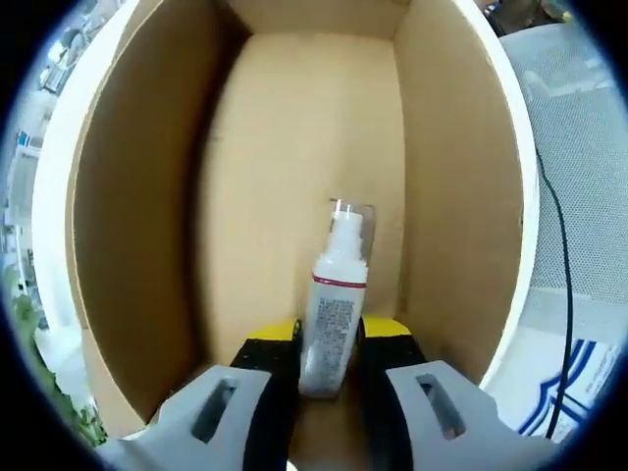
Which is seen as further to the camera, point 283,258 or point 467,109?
point 283,258

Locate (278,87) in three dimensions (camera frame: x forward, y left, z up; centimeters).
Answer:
(11.8, 3.2, 9.7)

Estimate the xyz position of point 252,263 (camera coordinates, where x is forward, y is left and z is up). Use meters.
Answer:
(0.123, 0.044, -0.022)

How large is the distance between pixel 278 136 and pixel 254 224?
0.057 metres

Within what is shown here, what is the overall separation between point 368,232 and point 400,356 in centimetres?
7.6

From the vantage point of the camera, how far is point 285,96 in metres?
0.119

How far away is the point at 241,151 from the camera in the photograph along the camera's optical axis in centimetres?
11.9

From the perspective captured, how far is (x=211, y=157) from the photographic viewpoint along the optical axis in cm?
11.8

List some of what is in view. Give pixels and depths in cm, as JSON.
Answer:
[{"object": "small white bottle", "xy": [335, 305], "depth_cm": 9.9}, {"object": "open cardboard shoe box", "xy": [147, 197], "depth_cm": 7.9}]

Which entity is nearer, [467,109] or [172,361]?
[467,109]

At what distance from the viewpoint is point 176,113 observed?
8.8 cm

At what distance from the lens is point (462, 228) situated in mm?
68

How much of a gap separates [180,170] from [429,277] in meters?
0.156

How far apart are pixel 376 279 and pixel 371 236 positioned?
0.027m

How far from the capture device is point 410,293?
0.109 metres

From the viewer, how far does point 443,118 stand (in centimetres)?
7.7

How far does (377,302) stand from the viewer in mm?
127
